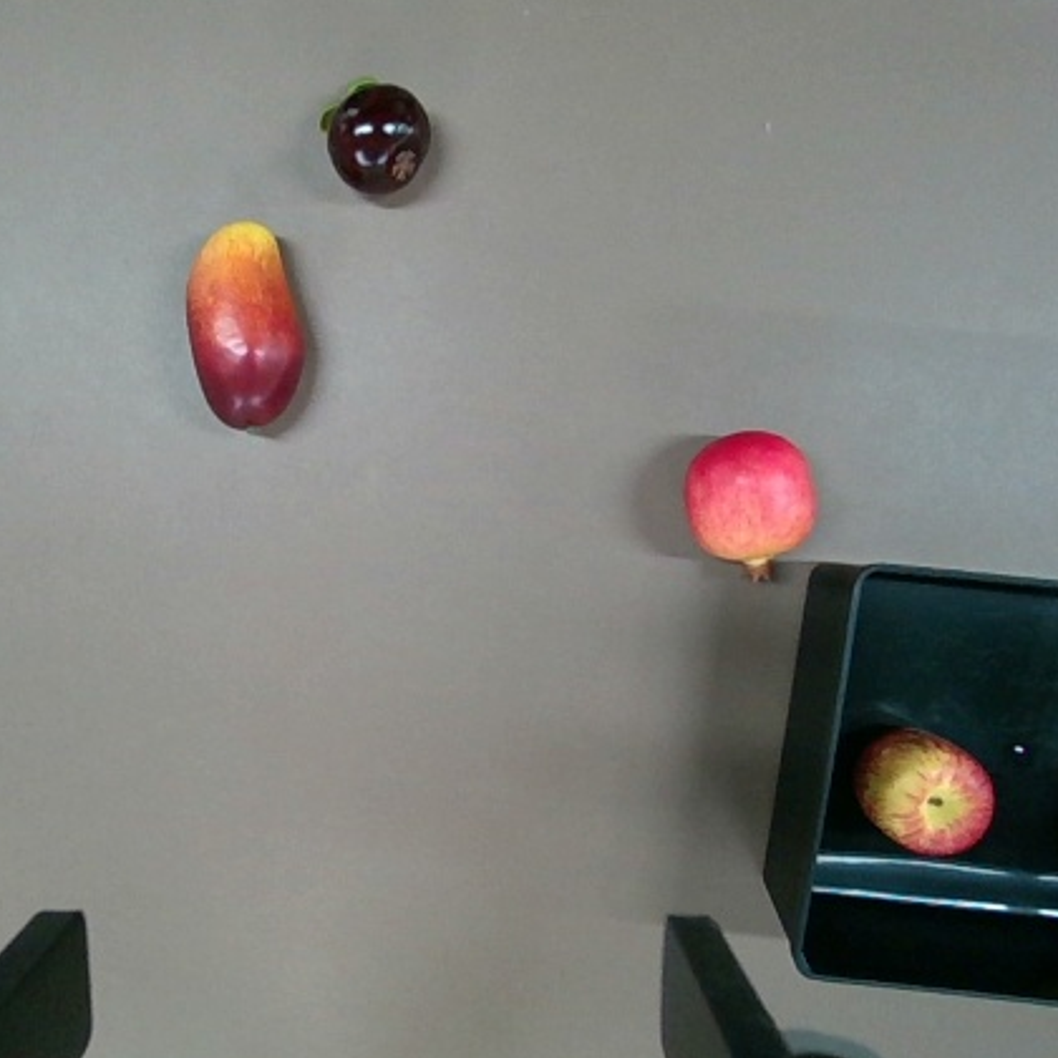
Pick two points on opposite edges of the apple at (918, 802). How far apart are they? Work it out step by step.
True size: about 6.6 cm
Edges: (894, 839), (955, 747)
Apparent size = sqrt((955 - 894)^2 + (839 - 747)^2) = 110 px
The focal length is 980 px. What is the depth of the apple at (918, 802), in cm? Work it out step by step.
Depth = focal length * true size / apparent size = 980 * 6.6 / 110 = 58.8 cm
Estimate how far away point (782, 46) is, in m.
0.581
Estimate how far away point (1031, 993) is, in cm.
56.3
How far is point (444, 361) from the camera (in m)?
0.619
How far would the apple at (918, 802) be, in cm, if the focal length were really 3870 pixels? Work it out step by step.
Depth = focal length * true size / apparent size = 3870 * 6.6 / 110 = 232.2 cm
